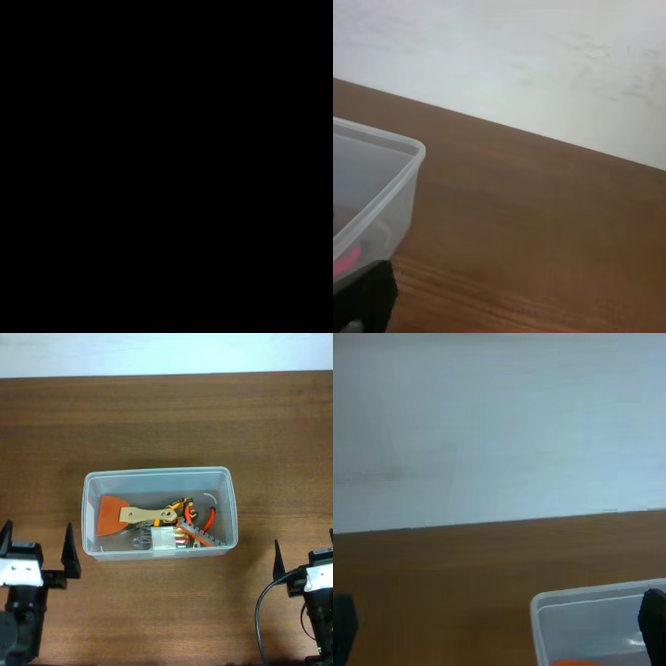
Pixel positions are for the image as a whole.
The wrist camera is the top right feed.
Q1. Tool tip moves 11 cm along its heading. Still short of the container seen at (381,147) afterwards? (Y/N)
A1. Y.

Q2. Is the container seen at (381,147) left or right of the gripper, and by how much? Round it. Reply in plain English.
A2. Probably 15 cm left.

